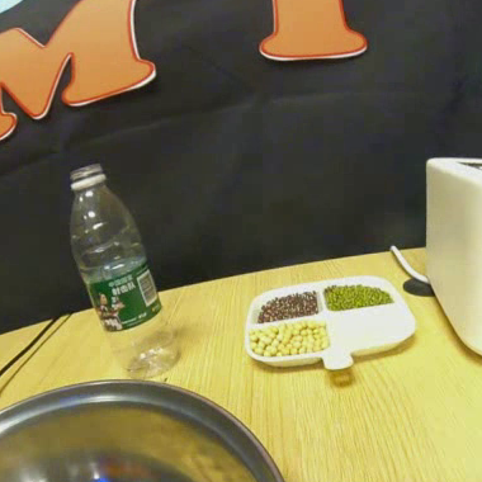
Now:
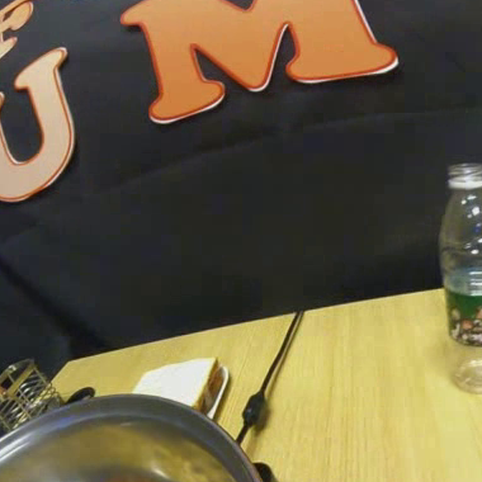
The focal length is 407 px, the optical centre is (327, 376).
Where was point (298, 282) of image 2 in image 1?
[69, 284]
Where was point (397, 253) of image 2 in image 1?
[154, 253]
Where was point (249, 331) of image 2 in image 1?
[25, 332]
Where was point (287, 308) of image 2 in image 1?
[65, 309]
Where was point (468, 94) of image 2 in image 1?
[221, 93]
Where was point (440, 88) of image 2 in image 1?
[198, 91]
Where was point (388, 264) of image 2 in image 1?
hidden
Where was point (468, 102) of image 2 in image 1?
[222, 99]
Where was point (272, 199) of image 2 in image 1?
[47, 211]
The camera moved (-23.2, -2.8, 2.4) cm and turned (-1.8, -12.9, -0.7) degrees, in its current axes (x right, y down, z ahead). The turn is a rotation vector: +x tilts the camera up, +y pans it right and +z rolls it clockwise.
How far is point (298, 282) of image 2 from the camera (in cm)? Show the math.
Match in image 1: (69, 284)
Lens distortion: too large to triangulate
Estimated depth ≈ 59.8 cm
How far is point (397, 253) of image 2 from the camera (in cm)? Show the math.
Match in image 1: (154, 253)
Lens distortion: too large to triangulate
Estimated depth ≈ 56.2 cm
